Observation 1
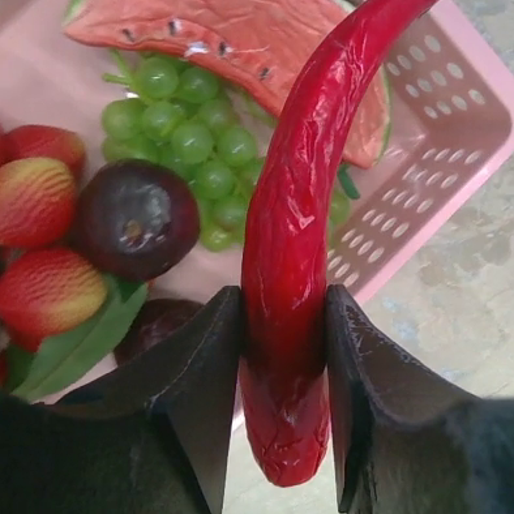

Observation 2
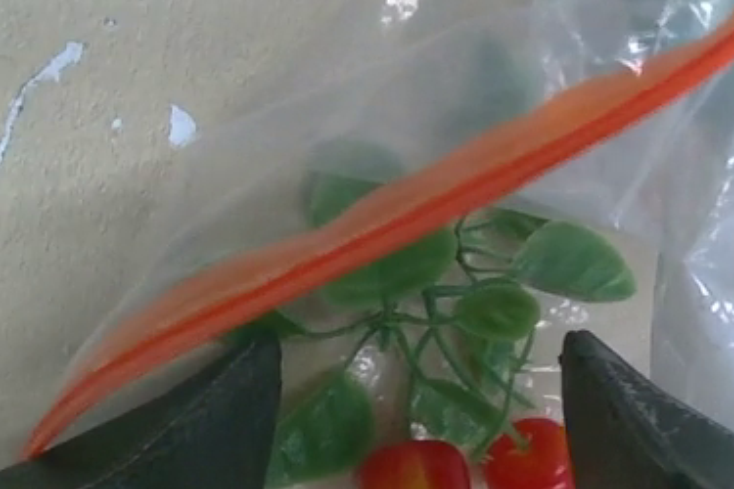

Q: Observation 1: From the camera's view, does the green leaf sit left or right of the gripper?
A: Left.
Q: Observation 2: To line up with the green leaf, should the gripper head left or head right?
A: Right.
